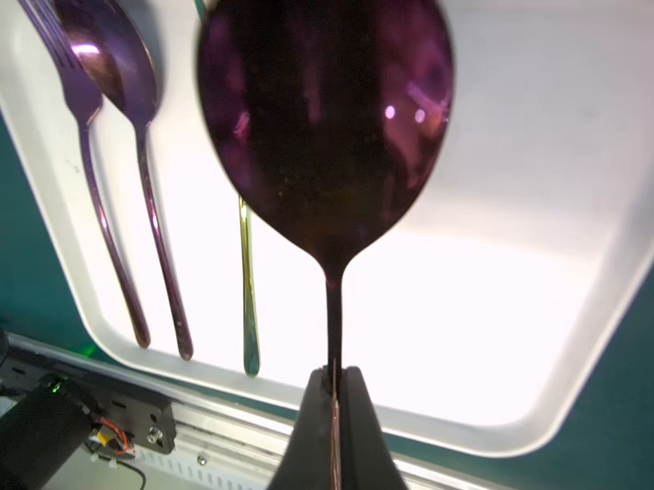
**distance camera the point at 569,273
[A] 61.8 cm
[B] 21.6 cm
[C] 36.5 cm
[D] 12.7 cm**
D

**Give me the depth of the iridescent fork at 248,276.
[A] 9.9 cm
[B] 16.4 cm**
B

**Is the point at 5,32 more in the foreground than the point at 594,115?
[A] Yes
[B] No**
B

